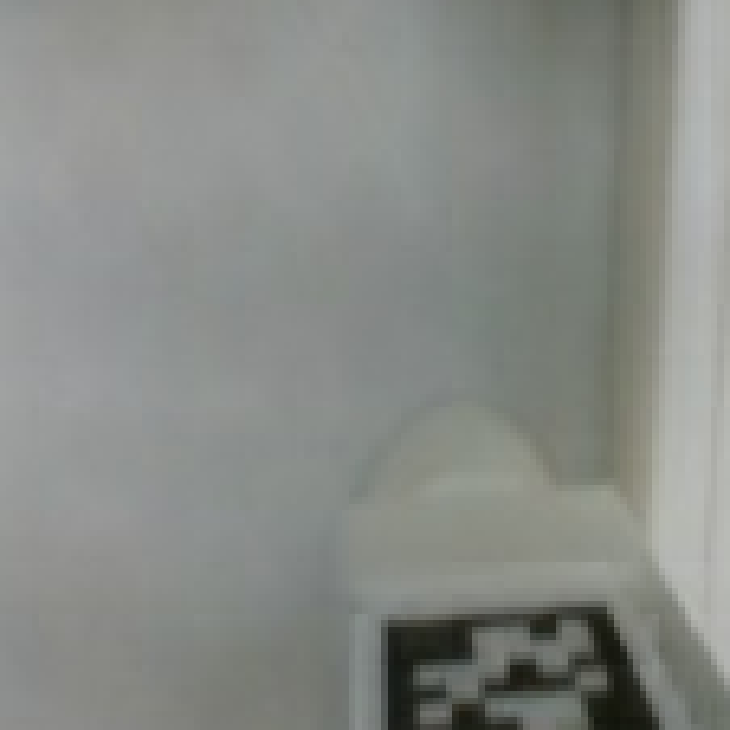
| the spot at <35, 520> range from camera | 0.144m |
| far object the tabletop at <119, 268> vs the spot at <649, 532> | The tabletop at <119, 268> |
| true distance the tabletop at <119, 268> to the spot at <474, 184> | 0.048m |
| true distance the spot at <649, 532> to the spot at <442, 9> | 0.049m |
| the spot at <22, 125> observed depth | 0.139m |
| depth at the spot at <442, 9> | 0.136m |
